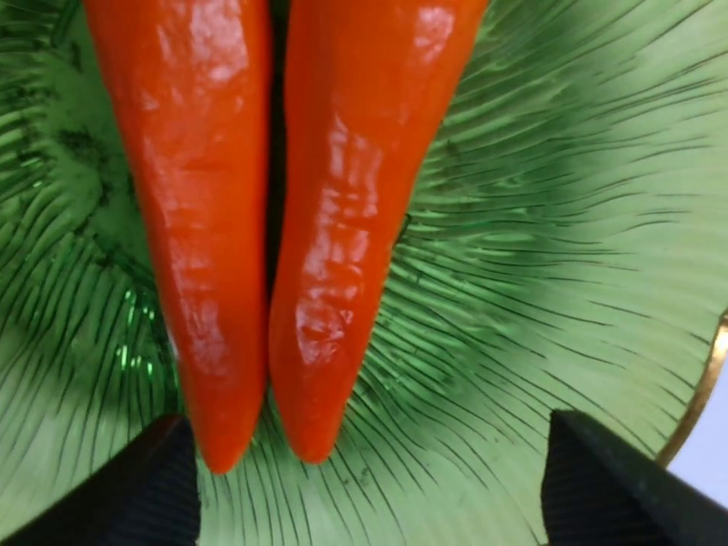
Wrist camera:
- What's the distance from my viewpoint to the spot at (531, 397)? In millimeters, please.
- Its depth is about 180 millimeters.
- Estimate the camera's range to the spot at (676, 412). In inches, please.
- I'd estimate 6.2 inches.
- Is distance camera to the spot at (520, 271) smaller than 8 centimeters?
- No.
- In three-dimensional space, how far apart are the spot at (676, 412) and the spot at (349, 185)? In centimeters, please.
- approx 9.0 centimeters
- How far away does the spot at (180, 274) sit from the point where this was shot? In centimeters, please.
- That's 15.8 centimeters.
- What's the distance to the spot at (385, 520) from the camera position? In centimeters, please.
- Approximately 18.7 centimeters.
